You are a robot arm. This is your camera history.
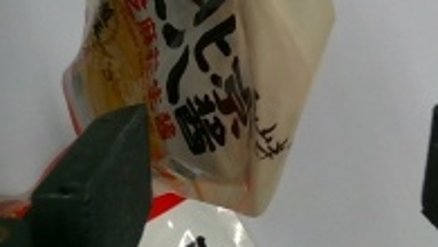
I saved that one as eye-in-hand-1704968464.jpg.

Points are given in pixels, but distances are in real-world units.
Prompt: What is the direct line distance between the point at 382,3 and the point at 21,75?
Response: About 0.266 m

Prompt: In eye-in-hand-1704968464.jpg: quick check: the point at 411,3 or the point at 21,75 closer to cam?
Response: The point at 21,75

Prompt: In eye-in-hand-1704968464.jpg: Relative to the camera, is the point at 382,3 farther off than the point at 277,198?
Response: Yes

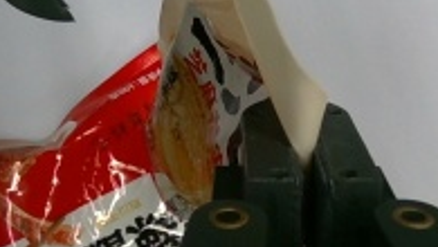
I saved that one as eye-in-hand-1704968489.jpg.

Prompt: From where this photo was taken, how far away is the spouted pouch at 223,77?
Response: About 0.109 m

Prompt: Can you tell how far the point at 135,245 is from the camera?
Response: About 0.277 m

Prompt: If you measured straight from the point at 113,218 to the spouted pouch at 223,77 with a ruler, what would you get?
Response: About 0.184 m

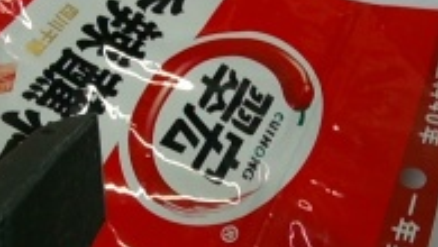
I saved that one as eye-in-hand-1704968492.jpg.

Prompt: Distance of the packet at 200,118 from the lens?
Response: About 0.171 m

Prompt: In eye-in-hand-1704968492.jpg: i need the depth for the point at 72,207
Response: About 0.084 m

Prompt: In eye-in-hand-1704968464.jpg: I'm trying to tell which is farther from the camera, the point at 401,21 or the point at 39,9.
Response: The point at 401,21

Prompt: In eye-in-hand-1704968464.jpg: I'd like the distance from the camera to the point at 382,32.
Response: About 0.363 m

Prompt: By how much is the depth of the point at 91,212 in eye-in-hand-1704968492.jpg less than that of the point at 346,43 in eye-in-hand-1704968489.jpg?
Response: 0.251 m

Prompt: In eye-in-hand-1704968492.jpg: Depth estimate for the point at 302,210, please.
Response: About 0.149 m

